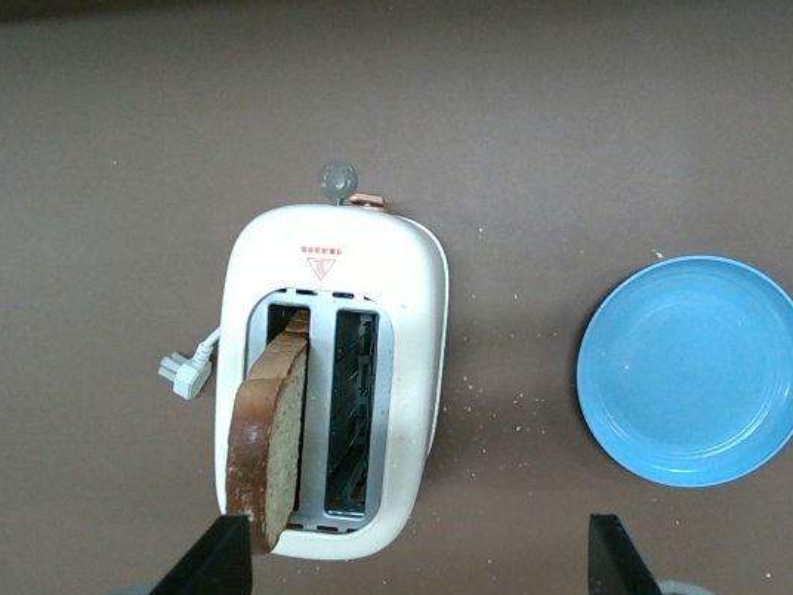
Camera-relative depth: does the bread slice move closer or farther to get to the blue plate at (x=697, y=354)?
Farther.

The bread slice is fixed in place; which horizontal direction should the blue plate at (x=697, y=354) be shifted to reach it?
Left.

